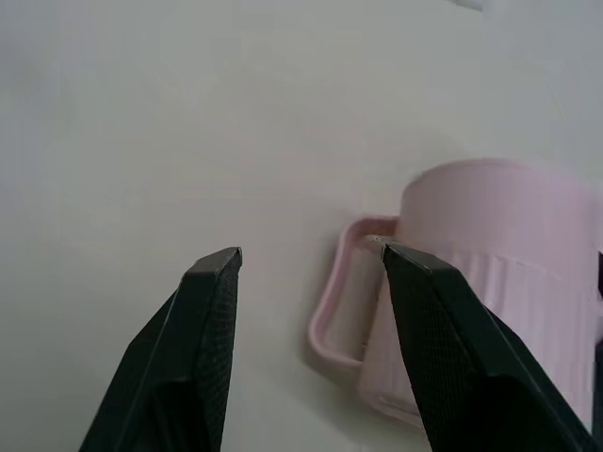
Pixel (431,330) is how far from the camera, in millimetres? about 71 millimetres
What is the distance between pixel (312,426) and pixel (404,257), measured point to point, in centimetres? about 12.2 centimetres
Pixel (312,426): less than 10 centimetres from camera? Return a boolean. false
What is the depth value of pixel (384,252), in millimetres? about 103 millimetres
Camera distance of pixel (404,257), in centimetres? about 8.6 centimetres
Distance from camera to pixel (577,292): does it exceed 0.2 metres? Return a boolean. false
